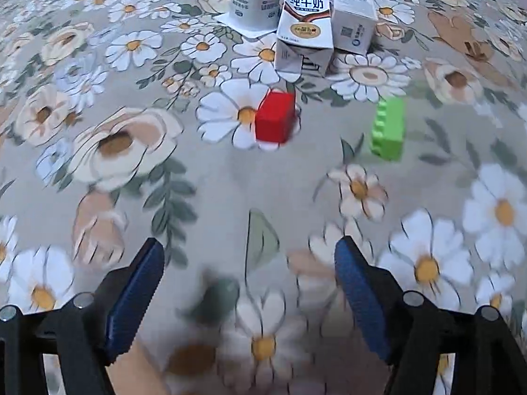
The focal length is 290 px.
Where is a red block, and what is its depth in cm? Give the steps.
Position in the image: (274, 117)
Endpoints: (256, 113), (294, 119)
Size in the image = √((294 - 256)² + (119 - 113)²) = 38 px
Real size ≈ 2.7 cm
Depth = focal length × real size / size in the image = 290 × 2.7 / 38 = 20.6 cm
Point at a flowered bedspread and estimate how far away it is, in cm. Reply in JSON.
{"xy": [107, 149], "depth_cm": 20.1}
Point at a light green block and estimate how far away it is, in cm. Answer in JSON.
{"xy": [387, 129], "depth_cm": 17.6}
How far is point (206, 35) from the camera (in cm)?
27.0
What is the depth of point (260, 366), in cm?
12.5
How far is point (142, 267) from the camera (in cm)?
9.4
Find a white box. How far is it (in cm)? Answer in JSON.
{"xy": [352, 19], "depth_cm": 22.8}
